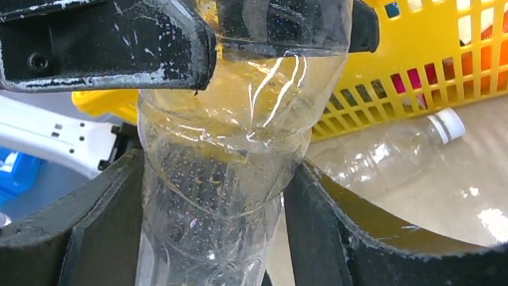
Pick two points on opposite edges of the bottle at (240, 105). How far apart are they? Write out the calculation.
True span ≈ 5.5 cm
Opposite edges: (140, 95), (319, 114)
Apparent span = sqrt((319 - 140)^2 + (114 - 95)^2) = 180 px
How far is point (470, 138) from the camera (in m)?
0.396
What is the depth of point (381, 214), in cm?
8.7
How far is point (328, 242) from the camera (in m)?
0.088
